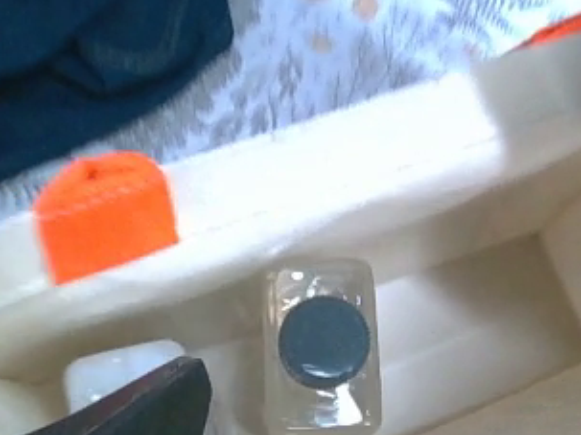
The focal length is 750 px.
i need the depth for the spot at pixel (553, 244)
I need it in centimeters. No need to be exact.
46 centimeters
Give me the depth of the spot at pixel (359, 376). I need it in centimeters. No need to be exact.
29 centimeters
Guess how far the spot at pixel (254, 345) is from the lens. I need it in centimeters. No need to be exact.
46 centimeters
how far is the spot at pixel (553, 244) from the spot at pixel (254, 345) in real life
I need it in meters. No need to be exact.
0.20 meters
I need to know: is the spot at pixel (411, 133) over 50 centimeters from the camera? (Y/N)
N
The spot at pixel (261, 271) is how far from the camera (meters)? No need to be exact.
0.29 meters
